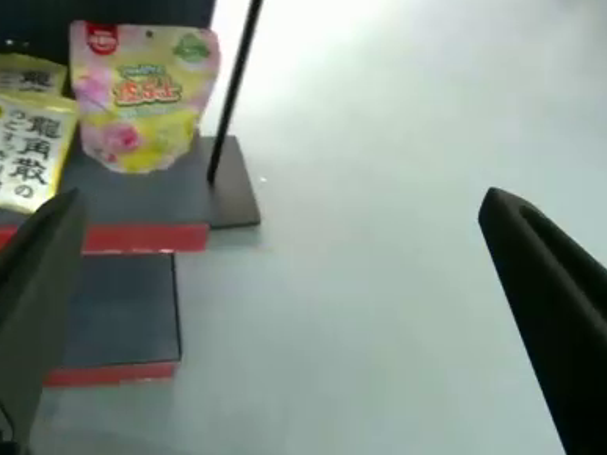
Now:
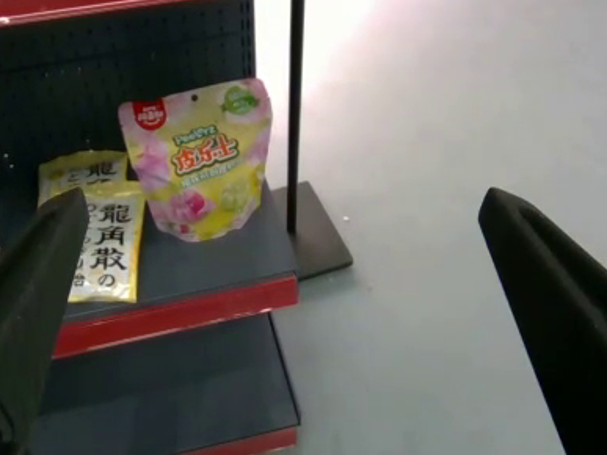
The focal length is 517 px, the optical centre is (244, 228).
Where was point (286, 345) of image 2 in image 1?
[182, 286]
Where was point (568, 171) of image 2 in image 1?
[466, 182]
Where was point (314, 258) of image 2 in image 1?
[226, 211]
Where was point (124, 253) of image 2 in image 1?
[46, 168]
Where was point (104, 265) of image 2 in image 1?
[23, 176]
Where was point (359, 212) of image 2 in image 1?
[278, 177]
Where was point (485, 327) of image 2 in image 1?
[362, 303]
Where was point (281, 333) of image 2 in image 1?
[180, 273]
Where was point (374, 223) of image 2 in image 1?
[288, 190]
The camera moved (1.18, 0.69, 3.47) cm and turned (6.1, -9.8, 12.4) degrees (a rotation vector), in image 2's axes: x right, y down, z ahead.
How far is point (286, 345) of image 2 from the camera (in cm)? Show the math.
In image 1: (182, 286)
Lens distortion: small
With the camera's turn undone = (182, 286) rotated by (-6.1, 9.8, -12.4) degrees = (290, 345)
Disparity in x = 290 − 286 = 4 px, too small to triangulate
Depth by eye ≈ 113.8 cm
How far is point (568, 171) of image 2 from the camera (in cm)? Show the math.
In image 1: (466, 182)
Lens distortion: small
With the camera's turn undone = (466, 182) rotated by (-6.1, 9.8, -12.4) degrees = (566, 175)
Disparity in y = 175 − 171 = 4 px, too small to triangulate
Depth by eye ≈ 151.5 cm
